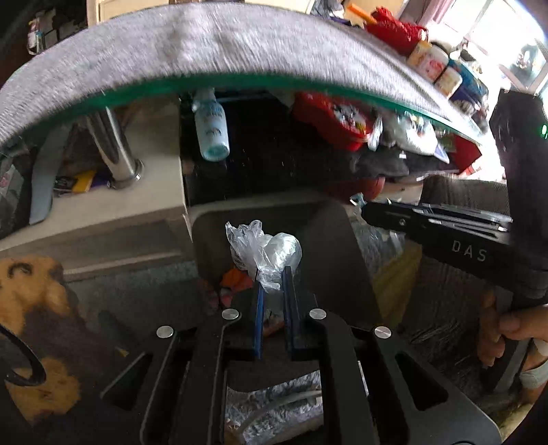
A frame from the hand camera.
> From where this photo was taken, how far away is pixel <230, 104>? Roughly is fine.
33 cm.
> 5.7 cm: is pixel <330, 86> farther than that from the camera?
Yes.
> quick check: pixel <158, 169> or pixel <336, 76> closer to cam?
Pixel <336, 76>.
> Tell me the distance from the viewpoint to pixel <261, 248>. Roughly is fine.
14 cm.
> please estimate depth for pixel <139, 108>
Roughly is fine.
27 cm.
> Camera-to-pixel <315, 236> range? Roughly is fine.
24 cm.
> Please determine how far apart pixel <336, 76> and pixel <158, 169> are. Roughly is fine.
23 cm.
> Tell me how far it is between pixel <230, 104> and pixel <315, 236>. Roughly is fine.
27 cm.
